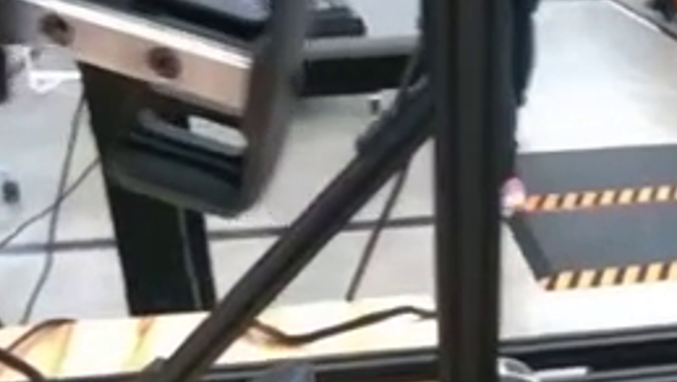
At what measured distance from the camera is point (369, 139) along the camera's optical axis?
49.0 centimetres

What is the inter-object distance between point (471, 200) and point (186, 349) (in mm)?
198

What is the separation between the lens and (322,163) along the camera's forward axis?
2.99m

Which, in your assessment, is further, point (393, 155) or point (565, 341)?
point (565, 341)

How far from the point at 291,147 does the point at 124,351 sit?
2.50 meters

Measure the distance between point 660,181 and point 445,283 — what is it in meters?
2.32

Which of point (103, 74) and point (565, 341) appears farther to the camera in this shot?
point (565, 341)

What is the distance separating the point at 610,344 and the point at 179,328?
0.34m

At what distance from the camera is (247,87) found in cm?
17.5

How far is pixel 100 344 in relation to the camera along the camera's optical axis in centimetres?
67.9

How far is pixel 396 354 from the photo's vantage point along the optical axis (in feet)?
1.99

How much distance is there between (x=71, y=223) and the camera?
2613mm

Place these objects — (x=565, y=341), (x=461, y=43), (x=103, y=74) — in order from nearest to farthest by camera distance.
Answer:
(x=103, y=74)
(x=461, y=43)
(x=565, y=341)

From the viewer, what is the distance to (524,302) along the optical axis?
200.9cm

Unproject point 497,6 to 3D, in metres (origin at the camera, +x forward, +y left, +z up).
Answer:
(0.453, -0.086, 0.098)

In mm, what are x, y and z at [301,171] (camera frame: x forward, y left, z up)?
(2951, 117, 63)

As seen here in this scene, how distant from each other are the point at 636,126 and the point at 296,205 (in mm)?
1366

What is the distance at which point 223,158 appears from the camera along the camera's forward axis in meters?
0.18

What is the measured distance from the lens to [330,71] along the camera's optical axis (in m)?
0.89

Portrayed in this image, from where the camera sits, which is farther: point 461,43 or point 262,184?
point 461,43

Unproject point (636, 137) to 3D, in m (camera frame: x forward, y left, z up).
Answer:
(3.032, -1.096, 0.198)

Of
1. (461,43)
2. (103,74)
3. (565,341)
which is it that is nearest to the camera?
(103,74)

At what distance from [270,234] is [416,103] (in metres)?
2.04
